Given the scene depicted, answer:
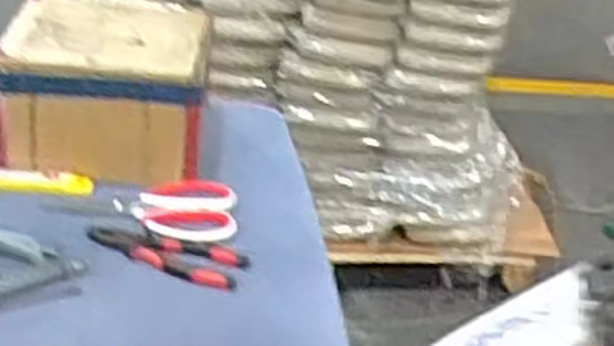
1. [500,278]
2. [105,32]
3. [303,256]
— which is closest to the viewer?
[303,256]

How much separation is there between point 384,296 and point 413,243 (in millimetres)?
139

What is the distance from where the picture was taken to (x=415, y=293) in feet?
7.400

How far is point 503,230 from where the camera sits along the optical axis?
7.254 feet

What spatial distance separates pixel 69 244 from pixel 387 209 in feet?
4.173

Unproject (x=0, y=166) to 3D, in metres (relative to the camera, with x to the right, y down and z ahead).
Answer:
(-0.320, -0.007, 1.048)

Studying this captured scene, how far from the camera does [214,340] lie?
33.49 inches

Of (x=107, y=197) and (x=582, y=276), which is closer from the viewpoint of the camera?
(x=582, y=276)

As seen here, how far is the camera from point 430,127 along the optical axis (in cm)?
205.7

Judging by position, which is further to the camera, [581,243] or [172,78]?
[581,243]

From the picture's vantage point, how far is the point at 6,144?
1051 millimetres

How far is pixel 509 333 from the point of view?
0.357 m

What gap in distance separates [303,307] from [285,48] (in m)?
1.111

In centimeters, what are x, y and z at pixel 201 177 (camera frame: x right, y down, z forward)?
(-11.3, 0.5, 106.9)

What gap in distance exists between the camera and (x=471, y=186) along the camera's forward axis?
2.139 meters

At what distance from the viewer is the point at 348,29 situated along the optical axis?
1933 millimetres

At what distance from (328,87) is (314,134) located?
0.124 m

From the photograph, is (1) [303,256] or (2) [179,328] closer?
(2) [179,328]

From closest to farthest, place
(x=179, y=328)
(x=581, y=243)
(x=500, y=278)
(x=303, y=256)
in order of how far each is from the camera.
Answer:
(x=179, y=328) < (x=303, y=256) < (x=500, y=278) < (x=581, y=243)

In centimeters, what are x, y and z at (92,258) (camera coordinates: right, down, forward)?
(-20.1, 8.0, 93.7)

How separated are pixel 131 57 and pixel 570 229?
170.3 centimetres

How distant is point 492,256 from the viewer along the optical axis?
7.313 ft
